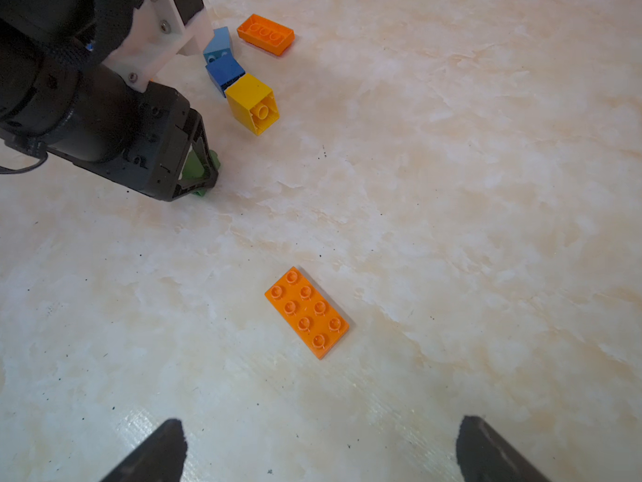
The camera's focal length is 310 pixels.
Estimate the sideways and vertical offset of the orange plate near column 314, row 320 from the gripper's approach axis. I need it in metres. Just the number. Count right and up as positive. [-0.005, -0.055]
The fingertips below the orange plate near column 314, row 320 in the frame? yes
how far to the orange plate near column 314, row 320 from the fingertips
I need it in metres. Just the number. 0.140
